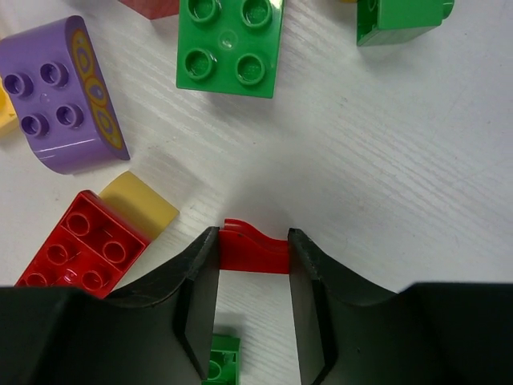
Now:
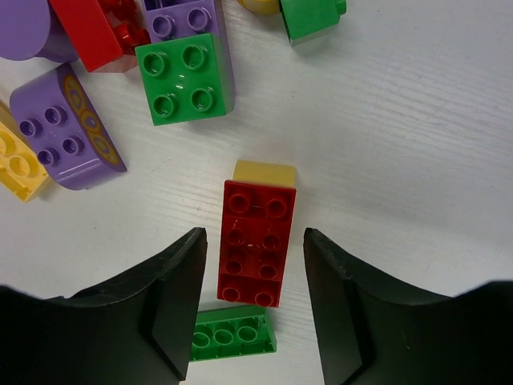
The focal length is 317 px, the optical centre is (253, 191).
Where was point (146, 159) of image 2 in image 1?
[145, 131]
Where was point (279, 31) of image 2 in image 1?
[348, 24]
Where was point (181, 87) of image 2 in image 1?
[229, 45]
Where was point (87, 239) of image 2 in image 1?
[43, 210]
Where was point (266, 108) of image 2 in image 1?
[307, 110]
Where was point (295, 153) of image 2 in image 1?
[325, 171]
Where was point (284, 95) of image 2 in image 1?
[332, 101]
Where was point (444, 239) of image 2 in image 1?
hidden
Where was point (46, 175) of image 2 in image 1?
[12, 117]
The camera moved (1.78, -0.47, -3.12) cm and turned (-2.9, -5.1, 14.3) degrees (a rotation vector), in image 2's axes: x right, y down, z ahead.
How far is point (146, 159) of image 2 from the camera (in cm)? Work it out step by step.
Same point in image 1: (145, 131)
Lens distortion: small
Corrected for the turn = (145, 131) rotated by (2.9, 5.1, -14.3) degrees = (162, 141)
Parallax in y = 141 - 159 = -18 px
Pixels from centre = 141 - 191 = -50 px
Depth = (focal length * move down - pixels from centre * move ahead) / parallax = (317 * (-0.47) - (-50) * (-3.12)) / (-18) = (-148.99 - 156) / (-18) = -304.99 / (-18) = 16.9 cm
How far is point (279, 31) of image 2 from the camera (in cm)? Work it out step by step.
Same point in image 1: (348, 24)
Lens distortion: small
Corrected for the turn = (348, 24) rotated by (2.9, 5.1, -14.3) degrees = (333, -25)
Parallax in y = -25 - 31 = -56 px
Pixels from centre = -25 - 191 = -216 px
Depth = (focal length * move down - pixels from centre * move ahead) / parallax = (317 * (-0.47) - (-216) * (-3.12)) / (-56) = (-148.99 - 673.92) / (-56) = -822.91 / (-56) = 14.7 cm
